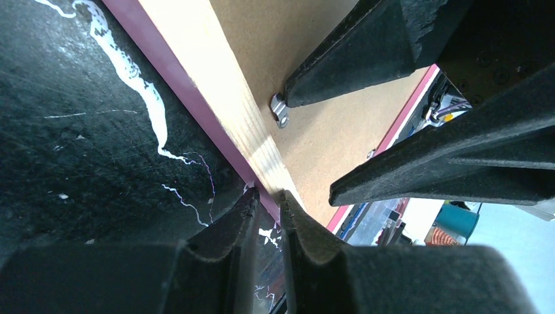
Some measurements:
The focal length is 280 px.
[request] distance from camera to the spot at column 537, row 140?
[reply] The distance between the lens and the spot at column 537, row 140 is 86 mm.
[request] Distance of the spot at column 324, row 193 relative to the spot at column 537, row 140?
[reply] The distance of the spot at column 537, row 140 from the spot at column 324, row 193 is about 152 mm.
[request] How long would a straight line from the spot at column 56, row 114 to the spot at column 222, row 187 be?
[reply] The vector from the spot at column 56, row 114 to the spot at column 222, row 187 has a length of 79 mm.
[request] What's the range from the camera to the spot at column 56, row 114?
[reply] The spot at column 56, row 114 lies at roughly 70 mm from the camera.
